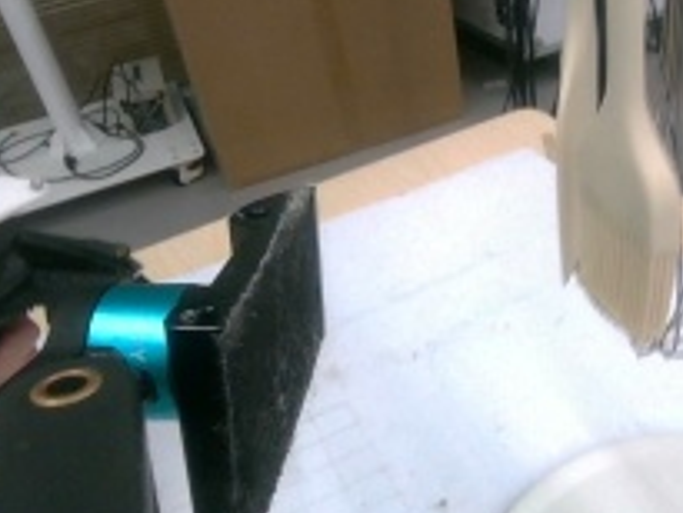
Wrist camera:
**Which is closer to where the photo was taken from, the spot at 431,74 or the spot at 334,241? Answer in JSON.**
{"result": "spot at 334,241"}

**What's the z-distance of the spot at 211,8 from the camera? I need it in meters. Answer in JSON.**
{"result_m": 1.78}

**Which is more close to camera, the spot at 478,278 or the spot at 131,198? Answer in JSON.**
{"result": "spot at 478,278"}

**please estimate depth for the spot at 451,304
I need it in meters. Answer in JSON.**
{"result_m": 0.52}

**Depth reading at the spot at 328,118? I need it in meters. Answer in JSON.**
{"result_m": 2.01}

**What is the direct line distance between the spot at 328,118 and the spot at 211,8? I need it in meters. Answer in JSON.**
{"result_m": 0.42}

